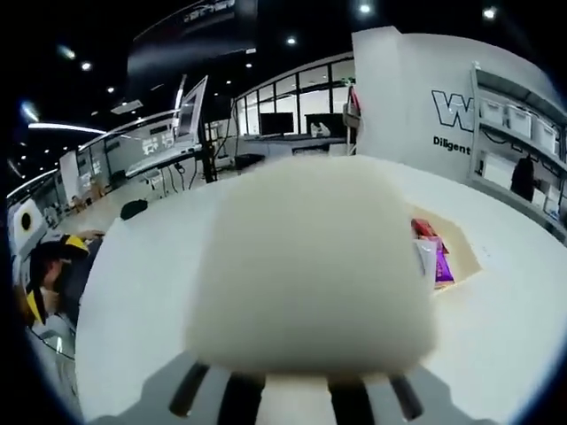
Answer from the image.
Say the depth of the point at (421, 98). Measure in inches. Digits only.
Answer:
60
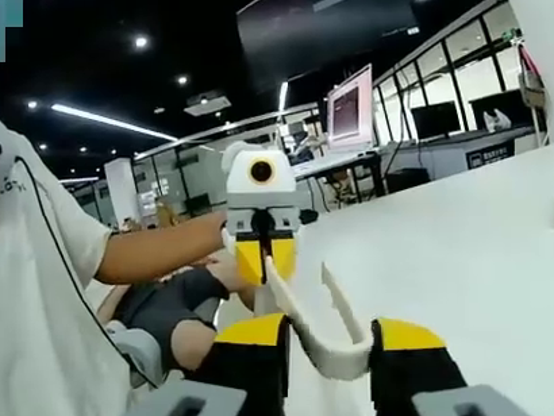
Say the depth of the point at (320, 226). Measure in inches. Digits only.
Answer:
24
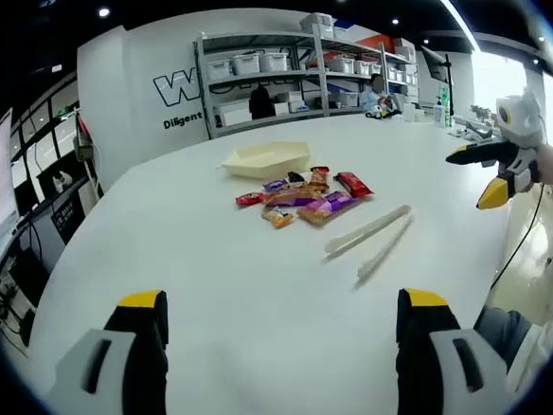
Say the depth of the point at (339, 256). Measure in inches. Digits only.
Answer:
8
